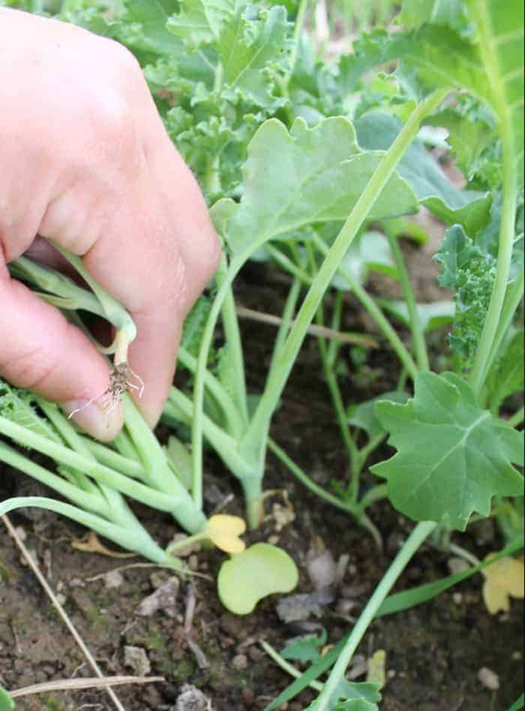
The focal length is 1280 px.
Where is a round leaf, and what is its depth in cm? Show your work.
Pixel: (255, 576)
Endpoints: (219, 596), (291, 558)
Size in the image = sqrt((291 - 219)**2 + (596 - 558)**2) = 81 px
Real size ~ 2.5 cm
Depth = focal length * real size / size in the image = 1280 * 2.5 / 81 = 39.5 cm
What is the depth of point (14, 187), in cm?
31.6
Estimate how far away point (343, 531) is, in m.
0.432
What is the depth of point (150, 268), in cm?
34.2
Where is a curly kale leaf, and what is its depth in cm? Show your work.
Pixel: (467, 289)
Endpoints: (458, 224), (470, 364)
Size in the image = sqrt((470 - 458)**2 + (364 - 224)**2) = 141 px
Real size ~ 4.0 cm
Depth = focal length * real size / size in the image = 1280 * 4.0 / 141 = 36.3 cm
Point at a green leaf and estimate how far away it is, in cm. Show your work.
Pixel: (304, 182)
Endpoints: (213, 206), (379, 160)
Size in the image = sqrt((379 - 213)**2 + (206 - 160)**2) = 172 px
Real size ~ 4.8 cm
Depth = focal length * real size / size in the image = 1280 * 4.8 / 172 = 35.7 cm
